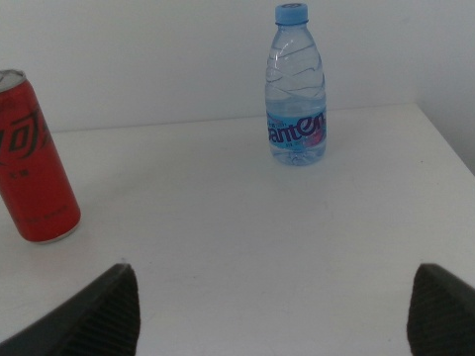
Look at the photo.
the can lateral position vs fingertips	left: 19 cm
